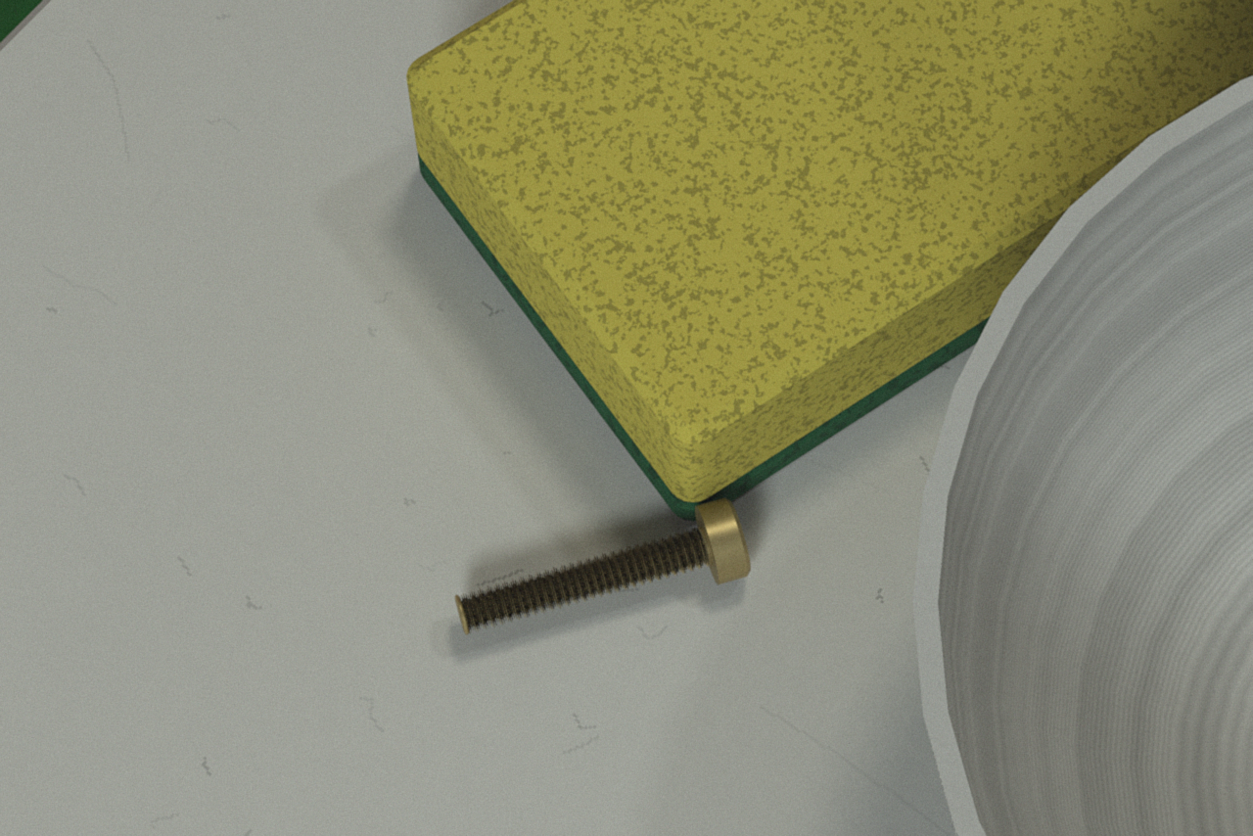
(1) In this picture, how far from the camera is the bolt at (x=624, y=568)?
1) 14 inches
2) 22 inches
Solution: 2
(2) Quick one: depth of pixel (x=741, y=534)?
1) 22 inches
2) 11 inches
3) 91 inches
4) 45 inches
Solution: 1
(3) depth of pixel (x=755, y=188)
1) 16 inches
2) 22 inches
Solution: 2
